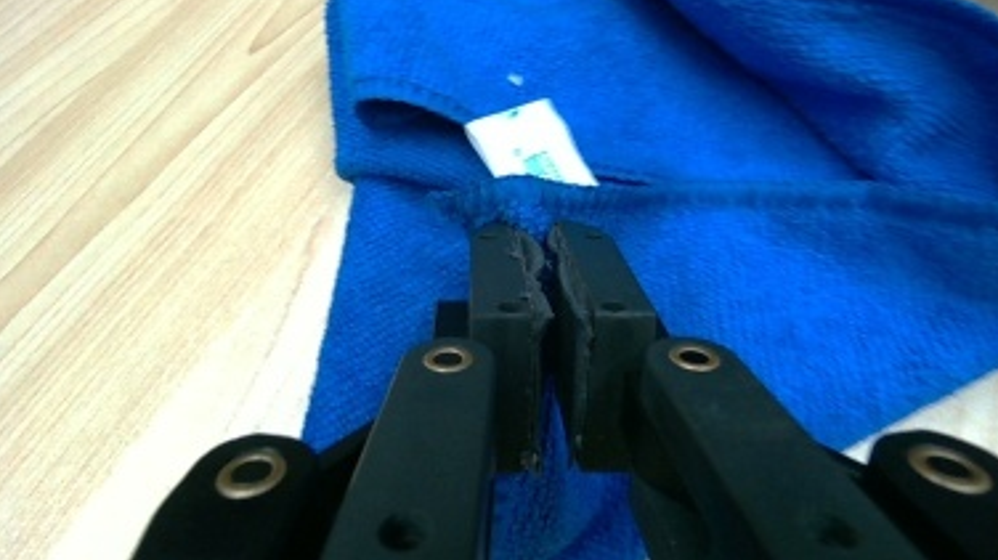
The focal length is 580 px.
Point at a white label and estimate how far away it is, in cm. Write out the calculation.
Pixel: (529, 139)
Edge pixels: (492, 174), (570, 132)
Size in pixels = √((570 − 492)² + (174 − 132)²) = 89 px
True size ≈ 2.0 cm
Depth = focal length × true size ÷ size in pixels = 580 × 2.0 ÷ 89 = 13.0 cm
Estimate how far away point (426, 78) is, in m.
0.129
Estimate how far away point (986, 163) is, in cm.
13.3
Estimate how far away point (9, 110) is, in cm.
18.6
